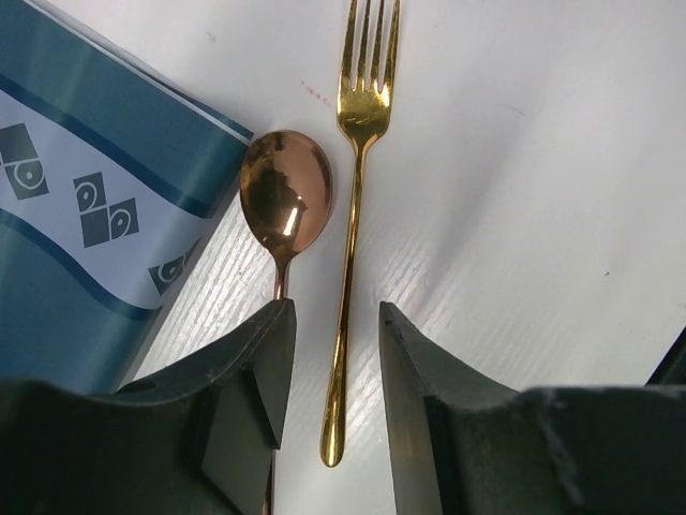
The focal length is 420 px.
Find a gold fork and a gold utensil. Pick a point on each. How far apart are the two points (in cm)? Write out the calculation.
Gold fork: at (366, 97), depth ≈ 18.1 cm
Gold utensil: at (286, 195), depth ≈ 16.8 cm
Gap in the image plane ≈ 5.5 cm
Depth gap = 18.1 − 16.8 = 1.3 cm
Distance = √(gap in the image plane² + depth gap²) = √(5.5² + 1.3²) = 5.7 cm
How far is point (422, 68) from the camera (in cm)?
18.2
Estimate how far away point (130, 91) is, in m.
0.170
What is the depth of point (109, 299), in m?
0.170
